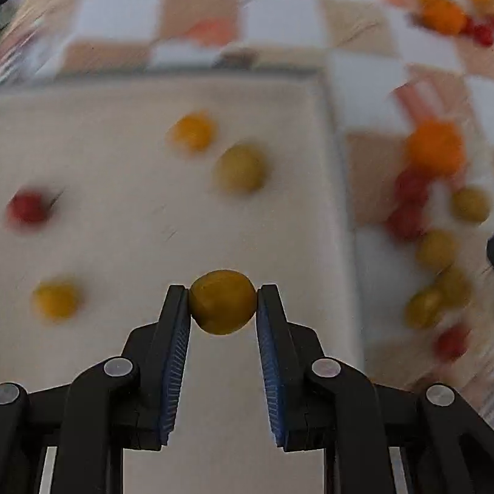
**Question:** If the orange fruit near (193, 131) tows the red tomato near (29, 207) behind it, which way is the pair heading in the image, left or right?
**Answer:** right

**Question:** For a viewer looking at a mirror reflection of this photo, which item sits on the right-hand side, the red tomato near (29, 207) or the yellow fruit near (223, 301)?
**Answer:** the red tomato

